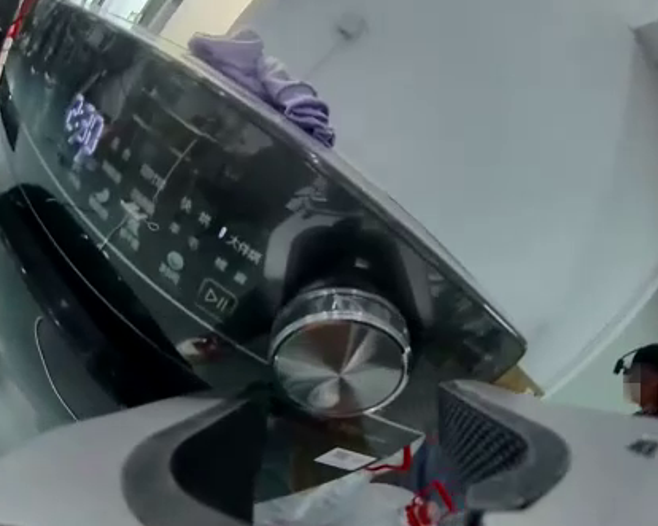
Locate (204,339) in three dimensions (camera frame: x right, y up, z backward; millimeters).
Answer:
(-66, -40, -118)

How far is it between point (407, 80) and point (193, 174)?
863 millimetres

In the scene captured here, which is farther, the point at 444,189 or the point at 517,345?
the point at 444,189

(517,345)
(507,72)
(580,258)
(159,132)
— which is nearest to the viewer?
(159,132)

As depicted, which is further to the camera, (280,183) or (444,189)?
(444,189)

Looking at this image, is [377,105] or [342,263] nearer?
[342,263]

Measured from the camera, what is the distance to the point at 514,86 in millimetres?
580

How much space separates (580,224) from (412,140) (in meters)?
0.817

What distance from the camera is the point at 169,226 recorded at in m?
0.099

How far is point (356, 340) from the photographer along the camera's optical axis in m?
0.089

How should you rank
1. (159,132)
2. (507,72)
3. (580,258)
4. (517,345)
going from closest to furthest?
(159,132)
(517,345)
(507,72)
(580,258)

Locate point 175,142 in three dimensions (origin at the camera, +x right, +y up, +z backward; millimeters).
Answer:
(-65, 50, -87)

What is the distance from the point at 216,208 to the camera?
3.76 inches

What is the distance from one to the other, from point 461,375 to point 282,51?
102.3cm

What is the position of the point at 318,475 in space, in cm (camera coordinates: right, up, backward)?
(-1.4, -18.5, -16.8)

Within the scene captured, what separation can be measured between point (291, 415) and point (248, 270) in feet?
0.330

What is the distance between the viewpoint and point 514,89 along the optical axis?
58.5 centimetres

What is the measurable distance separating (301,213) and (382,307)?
1.99 inches

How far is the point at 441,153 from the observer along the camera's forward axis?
2.367ft

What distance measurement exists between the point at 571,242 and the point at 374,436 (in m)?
1.167

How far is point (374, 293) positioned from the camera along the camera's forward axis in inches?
3.99

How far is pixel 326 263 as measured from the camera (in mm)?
101

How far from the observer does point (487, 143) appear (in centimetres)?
67.6
